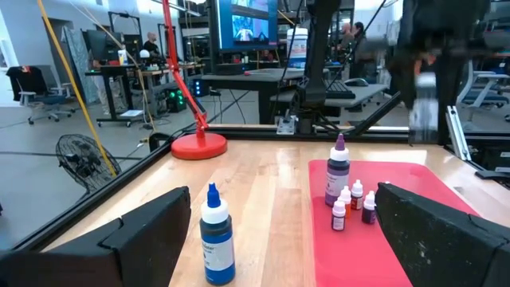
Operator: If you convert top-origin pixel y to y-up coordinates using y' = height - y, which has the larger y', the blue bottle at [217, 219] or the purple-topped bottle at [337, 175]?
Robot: the purple-topped bottle
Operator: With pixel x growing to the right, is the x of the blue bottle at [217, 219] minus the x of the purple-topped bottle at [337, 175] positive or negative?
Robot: negative
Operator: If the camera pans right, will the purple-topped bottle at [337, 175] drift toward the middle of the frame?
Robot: yes
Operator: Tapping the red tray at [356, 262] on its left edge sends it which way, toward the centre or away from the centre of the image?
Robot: away from the centre
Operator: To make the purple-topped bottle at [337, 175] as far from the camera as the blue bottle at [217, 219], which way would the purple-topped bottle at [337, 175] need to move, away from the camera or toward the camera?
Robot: toward the camera
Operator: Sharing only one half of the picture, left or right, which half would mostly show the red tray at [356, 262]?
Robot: right
